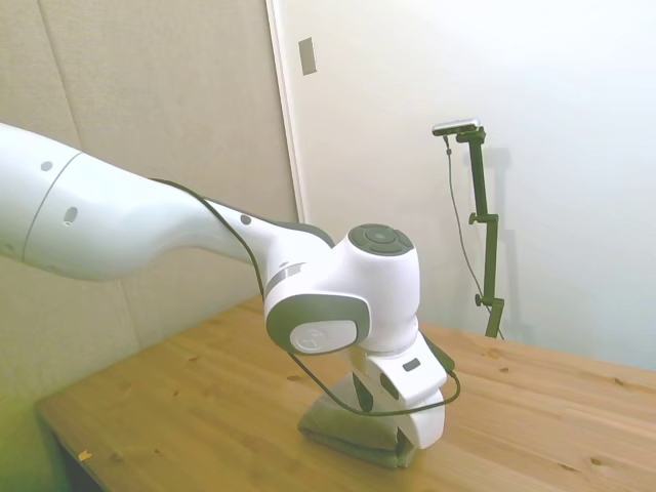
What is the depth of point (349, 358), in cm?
58.7
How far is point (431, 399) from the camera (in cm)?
45.7
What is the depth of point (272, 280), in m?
0.451
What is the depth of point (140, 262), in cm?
37.4
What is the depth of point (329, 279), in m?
0.412
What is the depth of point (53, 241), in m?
0.317
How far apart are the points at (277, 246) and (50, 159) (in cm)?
24.6
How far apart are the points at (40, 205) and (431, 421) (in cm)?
43.7
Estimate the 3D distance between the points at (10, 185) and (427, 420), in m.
0.455
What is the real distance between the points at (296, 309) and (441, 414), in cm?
21.7
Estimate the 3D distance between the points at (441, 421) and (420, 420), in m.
0.034
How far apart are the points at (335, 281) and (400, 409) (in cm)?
19.8
